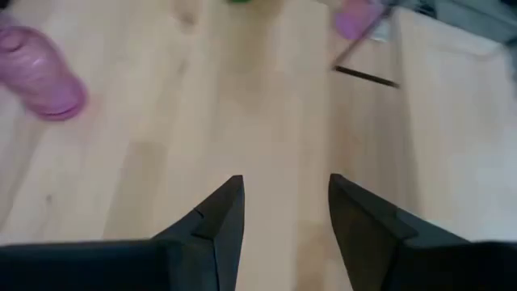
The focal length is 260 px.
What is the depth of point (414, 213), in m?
0.253
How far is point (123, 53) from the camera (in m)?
0.365
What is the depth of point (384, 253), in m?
0.066
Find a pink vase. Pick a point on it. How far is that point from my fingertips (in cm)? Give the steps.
Where the fingertips would meet: pixel (283, 190), depth: about 10.9 cm
Pink vase: pixel (36, 76), depth: about 24.8 cm
Forward = object depth - fingertip depth = 24.8 - 10.9 = 13.9 cm
Right of the fingertips: about -22.2 cm
Down from the fingertips: about -8.4 cm
Total distance = sqrt(forward^2 + right^2 + down^2) = sqrt(13.9^2 + (-22.2)^2 + (-8.4)^2) = 27.5 cm
